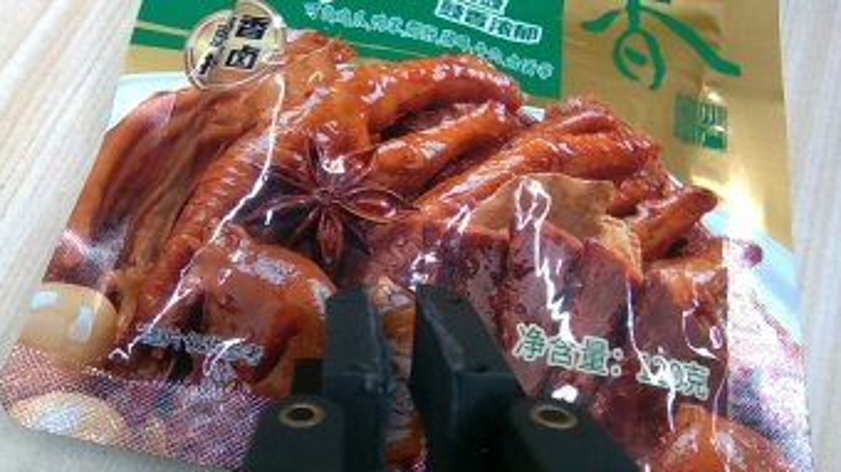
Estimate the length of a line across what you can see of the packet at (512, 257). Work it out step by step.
Physical size: about 16.5 cm
Endpoints: (53, 257), (792, 257)
Size in the image = 792 - 53 = 739 px
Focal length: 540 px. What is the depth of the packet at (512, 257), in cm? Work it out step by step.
Depth = focal length * physical size / size in the image = 540 * 16.5 / 739 = 12.1 cm
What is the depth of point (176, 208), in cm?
11.5
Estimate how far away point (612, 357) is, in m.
0.109
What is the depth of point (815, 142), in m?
0.135
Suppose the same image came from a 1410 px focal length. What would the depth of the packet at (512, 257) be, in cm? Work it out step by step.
Depth = focal length * physical size / size in the image = 1410 * 16.5 / 739 = 31.5 cm
